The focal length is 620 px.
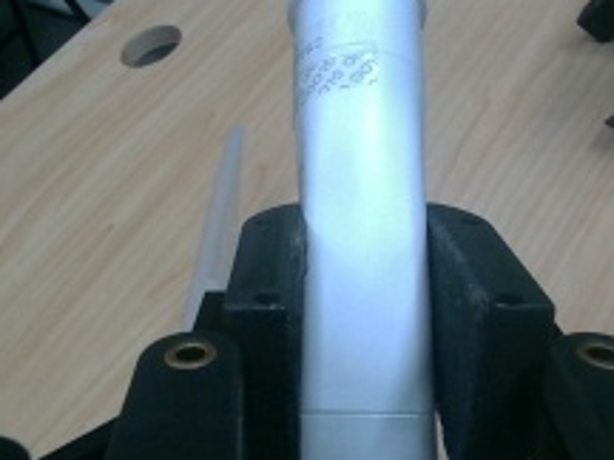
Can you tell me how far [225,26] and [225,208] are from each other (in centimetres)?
26.7

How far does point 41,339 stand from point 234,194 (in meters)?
0.155

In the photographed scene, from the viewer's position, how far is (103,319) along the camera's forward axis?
317mm

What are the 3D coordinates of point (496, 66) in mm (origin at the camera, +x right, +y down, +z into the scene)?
(109, -95, 360)

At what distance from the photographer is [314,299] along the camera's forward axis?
0.316 ft

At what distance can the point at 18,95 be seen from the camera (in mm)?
469

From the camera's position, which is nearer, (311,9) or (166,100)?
(311,9)

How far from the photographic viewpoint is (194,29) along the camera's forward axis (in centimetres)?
46.3

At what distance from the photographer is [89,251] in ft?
1.147

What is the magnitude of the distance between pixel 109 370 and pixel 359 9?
236 millimetres

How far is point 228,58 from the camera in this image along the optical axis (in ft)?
1.406

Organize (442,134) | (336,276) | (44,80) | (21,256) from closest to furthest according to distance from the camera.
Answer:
(336,276) → (442,134) → (21,256) → (44,80)

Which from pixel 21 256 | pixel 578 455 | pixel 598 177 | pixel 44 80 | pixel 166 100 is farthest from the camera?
pixel 44 80

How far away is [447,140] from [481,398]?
0.270 m

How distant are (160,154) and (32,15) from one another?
5.469 ft

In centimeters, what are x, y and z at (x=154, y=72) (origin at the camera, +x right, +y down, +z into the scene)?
(-10.9, -11.3, 44.2)

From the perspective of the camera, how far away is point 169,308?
12.27 inches

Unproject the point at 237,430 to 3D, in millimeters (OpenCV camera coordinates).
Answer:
(-7, 20, 61)

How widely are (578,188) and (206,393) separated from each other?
0.884ft

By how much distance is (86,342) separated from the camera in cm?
31.1

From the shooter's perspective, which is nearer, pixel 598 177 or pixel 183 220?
pixel 598 177

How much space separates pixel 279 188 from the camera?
1.124 ft

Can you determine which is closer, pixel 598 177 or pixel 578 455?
pixel 578 455
